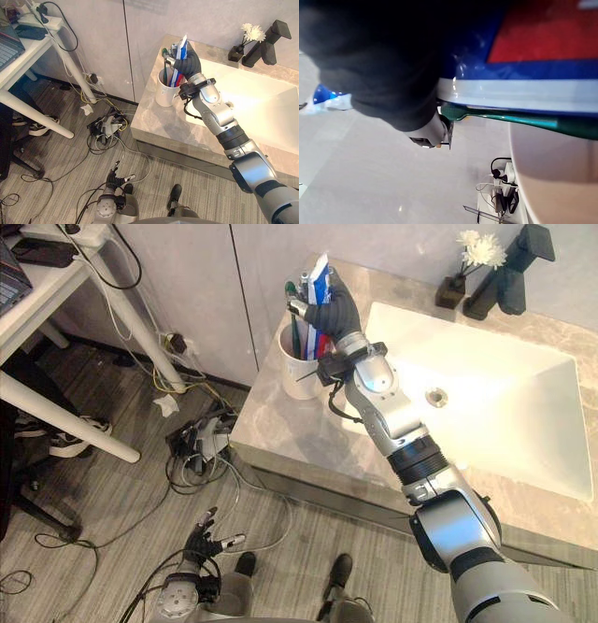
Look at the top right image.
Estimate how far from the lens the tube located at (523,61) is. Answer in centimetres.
about 5.3 cm

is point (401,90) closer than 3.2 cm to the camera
no

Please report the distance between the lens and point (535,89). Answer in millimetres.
about 51 mm

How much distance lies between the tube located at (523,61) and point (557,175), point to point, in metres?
about 0.076 m

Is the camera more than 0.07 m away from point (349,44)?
no

